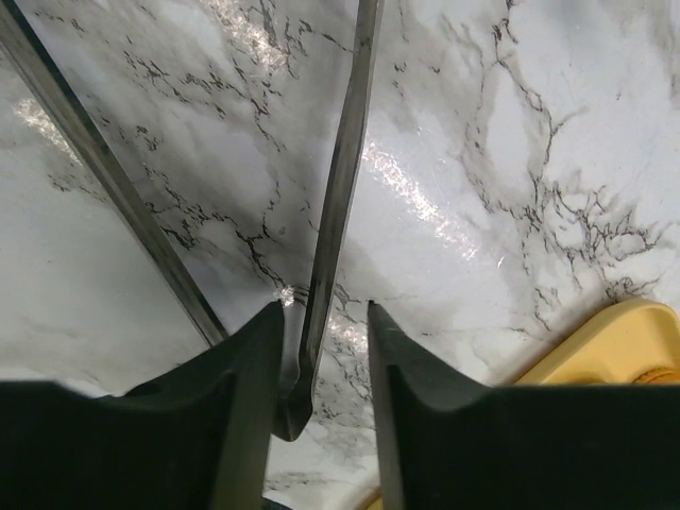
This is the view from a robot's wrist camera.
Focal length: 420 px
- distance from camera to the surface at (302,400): 7.3 inches.
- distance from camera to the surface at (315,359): 7.0 inches.
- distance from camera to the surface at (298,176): 5.8 inches.
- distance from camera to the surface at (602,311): 8.3 inches.
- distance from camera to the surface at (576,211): 7.5 inches.
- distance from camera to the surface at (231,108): 5.3 inches.
